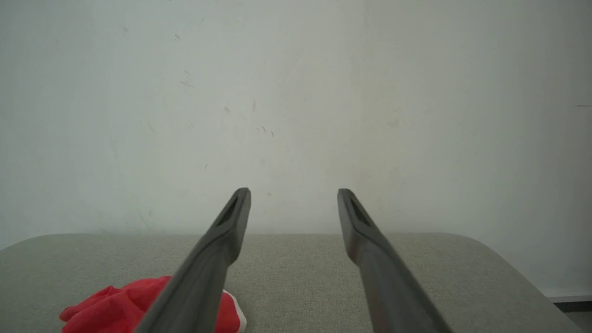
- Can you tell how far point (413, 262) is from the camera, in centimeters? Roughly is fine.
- That's 35 centimeters.
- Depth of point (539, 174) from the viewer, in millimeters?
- The depth is 469 millimeters.
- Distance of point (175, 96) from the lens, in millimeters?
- Roughly 523 millimeters.
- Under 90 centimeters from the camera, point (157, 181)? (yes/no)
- yes
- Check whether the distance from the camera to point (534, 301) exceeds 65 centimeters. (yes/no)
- no
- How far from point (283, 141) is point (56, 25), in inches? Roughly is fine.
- Just about 24 inches.
